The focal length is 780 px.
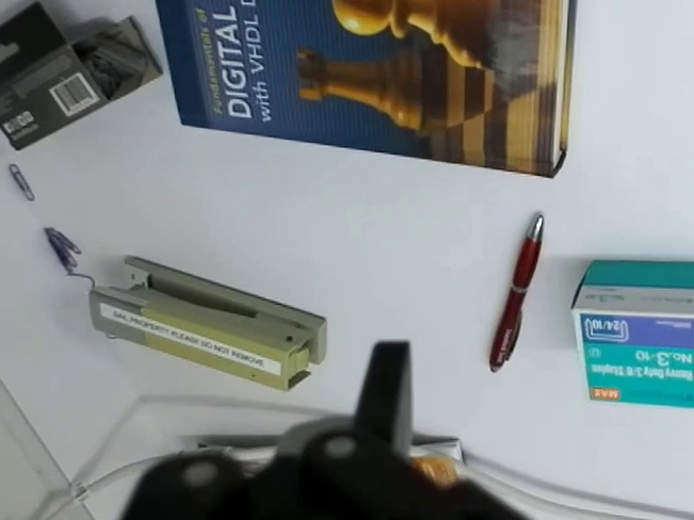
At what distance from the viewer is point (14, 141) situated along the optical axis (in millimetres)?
618

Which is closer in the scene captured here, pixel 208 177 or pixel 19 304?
pixel 208 177

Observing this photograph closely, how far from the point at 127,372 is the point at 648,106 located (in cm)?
53.9

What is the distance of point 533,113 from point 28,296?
20.68 inches

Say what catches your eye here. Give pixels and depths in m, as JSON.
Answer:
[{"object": "book", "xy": [369, 36], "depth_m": 0.438}]

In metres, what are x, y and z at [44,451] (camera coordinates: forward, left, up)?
(0.837, 0.298, -0.193)

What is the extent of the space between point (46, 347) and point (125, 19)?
362 millimetres

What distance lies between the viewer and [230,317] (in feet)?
2.012

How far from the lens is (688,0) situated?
0.386 meters

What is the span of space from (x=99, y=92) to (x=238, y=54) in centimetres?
12.4

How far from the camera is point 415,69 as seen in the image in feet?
1.427

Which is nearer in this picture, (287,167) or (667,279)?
(667,279)

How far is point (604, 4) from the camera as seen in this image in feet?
1.337

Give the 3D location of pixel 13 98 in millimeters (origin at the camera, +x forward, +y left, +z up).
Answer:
(589, 226, 111)

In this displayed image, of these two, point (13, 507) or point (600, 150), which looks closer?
point (600, 150)

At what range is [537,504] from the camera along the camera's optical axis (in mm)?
618

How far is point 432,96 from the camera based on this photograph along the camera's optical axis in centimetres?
43.7

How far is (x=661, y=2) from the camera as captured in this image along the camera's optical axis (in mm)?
393
